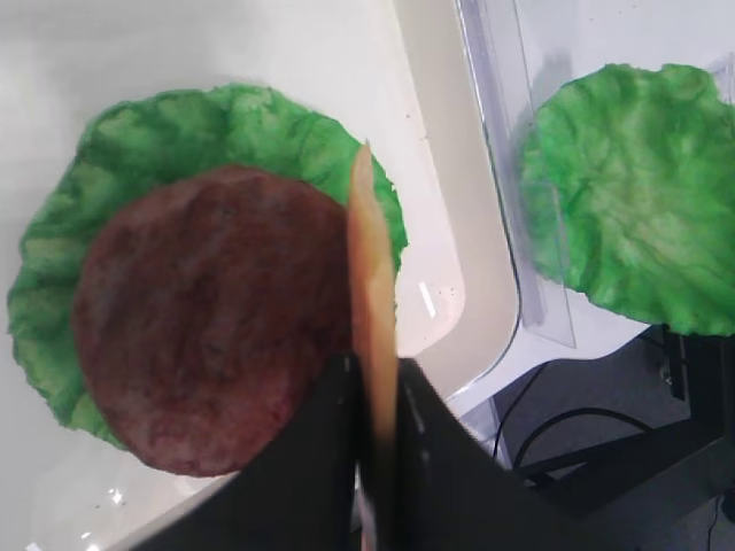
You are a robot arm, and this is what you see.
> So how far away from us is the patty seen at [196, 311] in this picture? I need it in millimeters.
It's about 143 millimeters away.
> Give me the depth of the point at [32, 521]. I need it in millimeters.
Approximately 183 millimeters.
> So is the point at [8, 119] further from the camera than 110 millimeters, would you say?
Yes
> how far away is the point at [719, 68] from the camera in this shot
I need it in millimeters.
It's roughly 292 millimeters from the lens.
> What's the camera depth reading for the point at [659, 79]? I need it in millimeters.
Roughly 196 millimeters.
